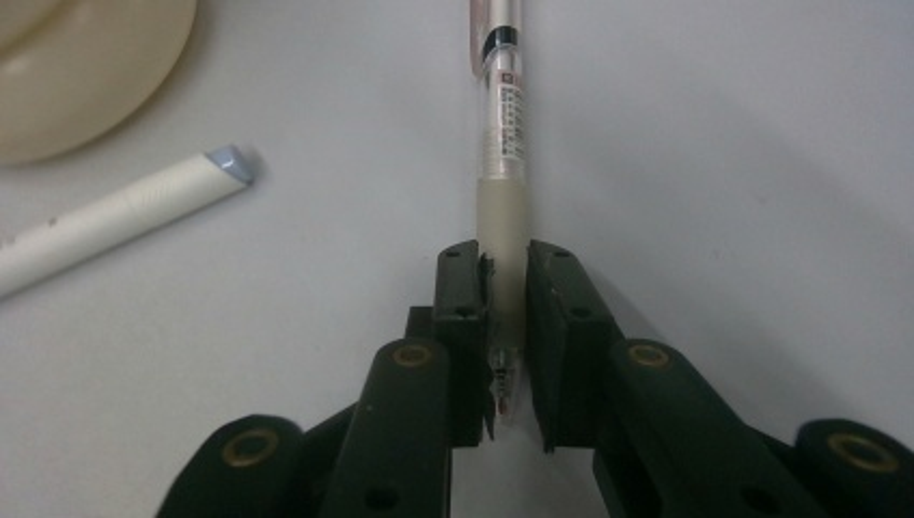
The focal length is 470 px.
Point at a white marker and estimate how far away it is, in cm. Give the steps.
Pixel: (108, 221)
Edges: (111, 194), (132, 239)
Size in the image = √((132 − 111)² + (239 − 194)²) = 50 px
True size ≈ 1.2 cm
Depth = focal length × true size / size in the image = 470 × 1.2 / 50 = 11.3 cm
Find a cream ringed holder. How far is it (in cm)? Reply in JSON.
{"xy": [76, 65], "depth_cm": 11.3}
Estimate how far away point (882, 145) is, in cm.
11.5
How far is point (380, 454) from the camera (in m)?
0.052
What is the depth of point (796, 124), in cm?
11.9
